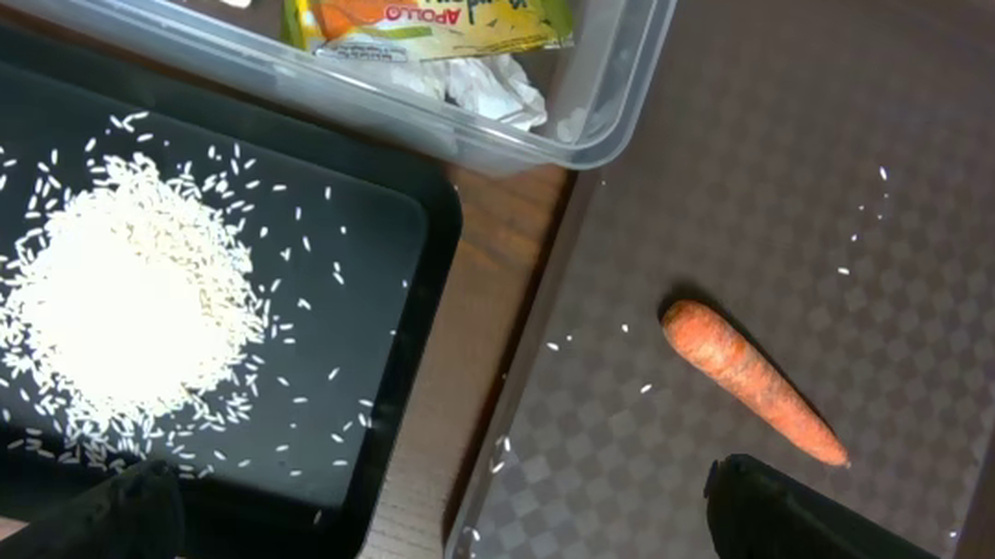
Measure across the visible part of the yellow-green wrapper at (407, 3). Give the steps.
Actual size ≈ 11.8 cm
Endpoints: (287, 3), (567, 3)
Size in pixels = 567 − 287 = 280 px
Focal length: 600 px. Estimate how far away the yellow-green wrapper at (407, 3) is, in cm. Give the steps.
Distance from the camera = focal length × actual size / size in pixels = 600 × 11.8 / 280 = 25.3 cm
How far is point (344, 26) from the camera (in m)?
0.235
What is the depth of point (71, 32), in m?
0.267
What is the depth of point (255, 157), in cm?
28.4
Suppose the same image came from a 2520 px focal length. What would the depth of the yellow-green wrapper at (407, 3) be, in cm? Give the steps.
Distance from the camera = focal length × actual size / size in pixels = 2520 × 11.8 / 280 = 106.2 cm
